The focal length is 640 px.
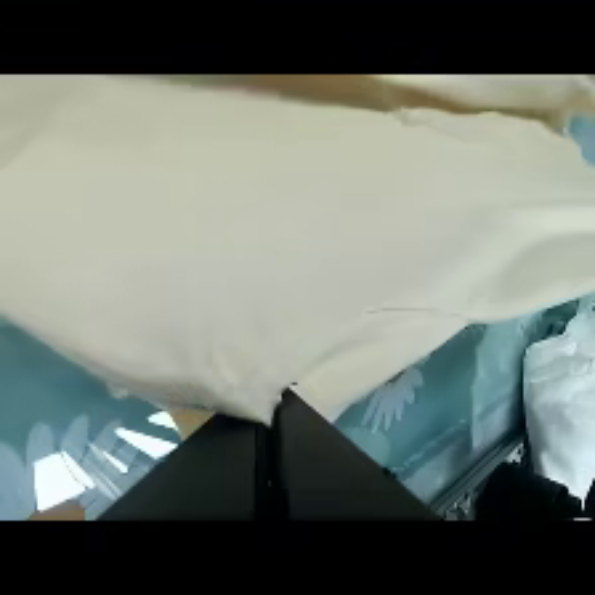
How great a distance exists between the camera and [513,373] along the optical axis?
758 mm

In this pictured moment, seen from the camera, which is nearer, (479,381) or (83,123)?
(83,123)

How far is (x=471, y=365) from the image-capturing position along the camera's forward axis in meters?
0.657

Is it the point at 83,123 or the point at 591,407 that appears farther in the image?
the point at 591,407

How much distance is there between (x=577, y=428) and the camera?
2.582 feet

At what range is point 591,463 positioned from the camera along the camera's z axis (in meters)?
0.820

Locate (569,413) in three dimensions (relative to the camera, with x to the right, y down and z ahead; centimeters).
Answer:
(35.7, 12.9, 77.8)

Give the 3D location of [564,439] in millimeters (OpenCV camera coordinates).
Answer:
(356, 164, 791)

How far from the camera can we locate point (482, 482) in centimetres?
72.2

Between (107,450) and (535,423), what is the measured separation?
2.049 feet

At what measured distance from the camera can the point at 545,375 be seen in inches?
30.46

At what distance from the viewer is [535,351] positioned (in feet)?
2.548

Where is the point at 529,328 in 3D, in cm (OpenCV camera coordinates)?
(30.2, 2.4, 76.3)

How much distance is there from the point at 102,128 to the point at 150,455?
173 millimetres

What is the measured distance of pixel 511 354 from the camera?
2.421 ft

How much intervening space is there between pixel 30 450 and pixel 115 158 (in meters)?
0.137

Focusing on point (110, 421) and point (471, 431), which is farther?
point (471, 431)

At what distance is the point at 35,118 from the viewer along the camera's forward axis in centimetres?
24.9

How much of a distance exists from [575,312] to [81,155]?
747mm

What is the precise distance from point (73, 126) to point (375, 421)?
14.14 inches

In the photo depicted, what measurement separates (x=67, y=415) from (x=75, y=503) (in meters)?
0.049

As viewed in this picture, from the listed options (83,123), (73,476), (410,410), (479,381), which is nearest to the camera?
(83,123)

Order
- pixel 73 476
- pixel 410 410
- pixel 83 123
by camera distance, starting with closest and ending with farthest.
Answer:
pixel 83 123
pixel 73 476
pixel 410 410
